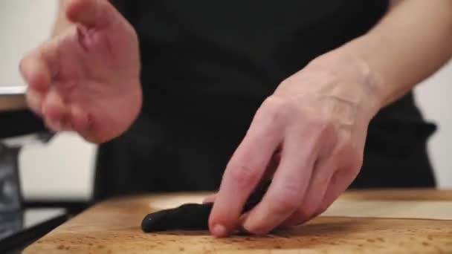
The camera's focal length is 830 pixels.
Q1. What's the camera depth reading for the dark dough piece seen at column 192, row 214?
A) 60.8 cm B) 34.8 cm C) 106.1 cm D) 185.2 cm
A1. A

